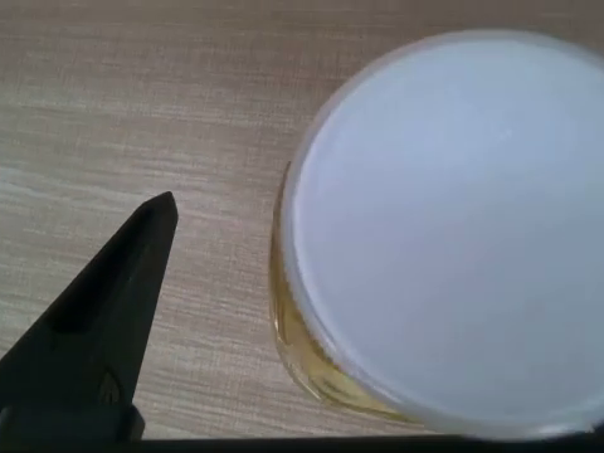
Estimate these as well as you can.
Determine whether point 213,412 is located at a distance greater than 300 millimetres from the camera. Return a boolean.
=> false
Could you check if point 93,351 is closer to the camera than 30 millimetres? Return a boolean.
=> false
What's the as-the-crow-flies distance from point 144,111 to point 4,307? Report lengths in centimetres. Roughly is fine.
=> 14 centimetres
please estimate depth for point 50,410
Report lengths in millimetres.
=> 63 millimetres
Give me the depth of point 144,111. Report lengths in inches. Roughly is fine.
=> 10 inches
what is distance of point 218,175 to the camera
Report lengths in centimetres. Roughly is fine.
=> 23 centimetres
